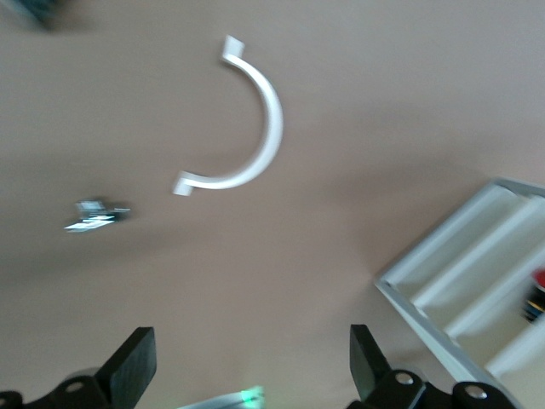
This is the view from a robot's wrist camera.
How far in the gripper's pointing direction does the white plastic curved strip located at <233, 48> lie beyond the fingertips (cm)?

23.4 cm

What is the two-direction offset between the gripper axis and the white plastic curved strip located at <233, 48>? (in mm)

Left by 38 mm / up by 226 mm

